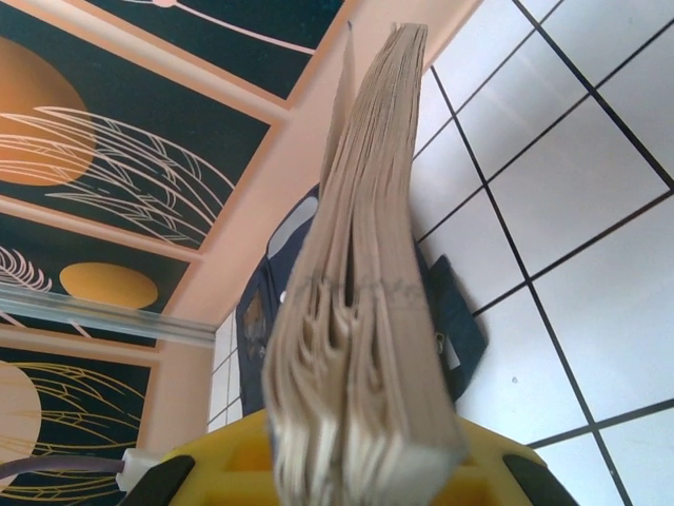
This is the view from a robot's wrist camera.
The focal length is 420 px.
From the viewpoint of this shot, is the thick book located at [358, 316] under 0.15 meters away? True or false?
true
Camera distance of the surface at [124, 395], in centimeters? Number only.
82.6
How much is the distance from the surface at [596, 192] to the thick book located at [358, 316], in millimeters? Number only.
269
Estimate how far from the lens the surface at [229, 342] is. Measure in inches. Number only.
32.5
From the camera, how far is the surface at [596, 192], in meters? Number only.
0.269
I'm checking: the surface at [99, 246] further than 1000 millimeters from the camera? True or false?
false
